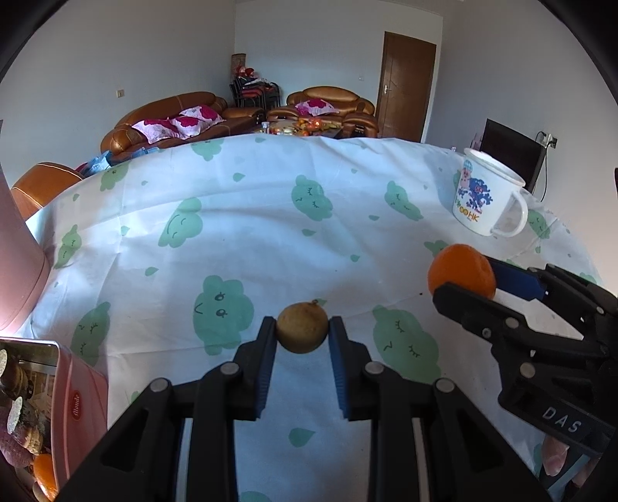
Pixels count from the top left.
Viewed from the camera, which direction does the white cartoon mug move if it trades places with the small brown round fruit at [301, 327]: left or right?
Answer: Left.
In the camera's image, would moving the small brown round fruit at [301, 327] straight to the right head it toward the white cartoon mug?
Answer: Yes.
